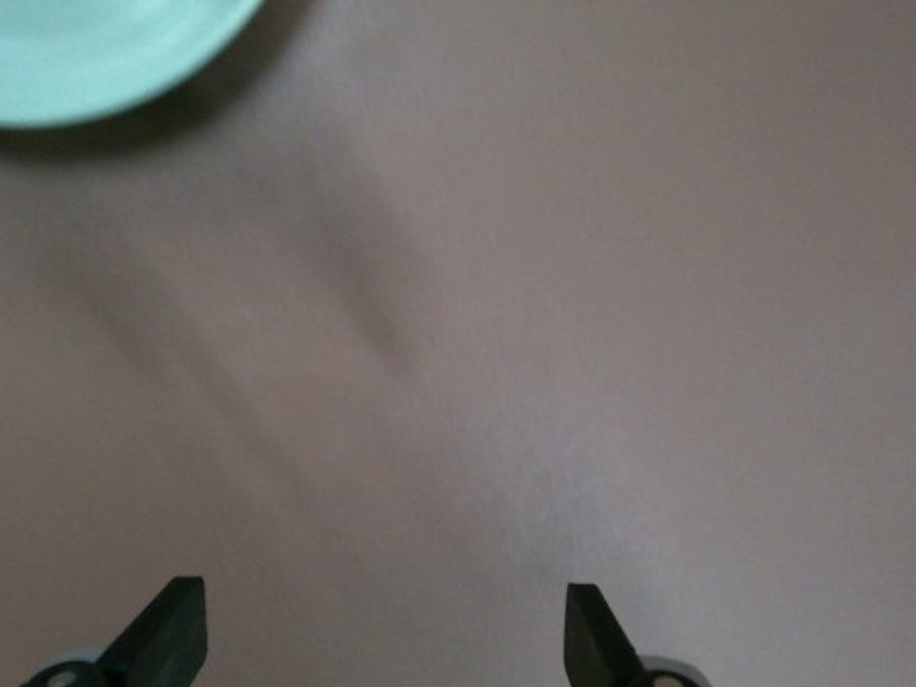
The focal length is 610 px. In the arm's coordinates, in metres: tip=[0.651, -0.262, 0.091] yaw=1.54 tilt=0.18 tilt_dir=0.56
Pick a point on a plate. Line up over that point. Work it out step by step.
Plate: pixel (15, 63)
Going straight down, the gripper lands at: (377, 482)
Offset right in the image ≈ -0.110 m
Offset up in the image ≈ 0.155 m
Image right, in the arm's axes = (cos(yaw), sin(yaw)) = (cos(1.54), sin(1.54)) = (0.031, 1.000)
Image up, in the arm's axes = (-sin(yaw), cos(yaw)) = (-1.000, 0.031)
Move = offset right × image right + offset up × image up = -0.110 × (0.031, 1.000) + 0.155 × (-1.000, 0.031) = (-0.158, -0.105) m
Goal = tip + move = (0.651, -0.262) + (-0.158, -0.105) = (0.493, -0.367) m
Distance to move = √((-0.158)² + (-0.105)²) = 0.190 m
Lined up before the move (within 0.02 m)? 0.190 ≥ 0.02, so no
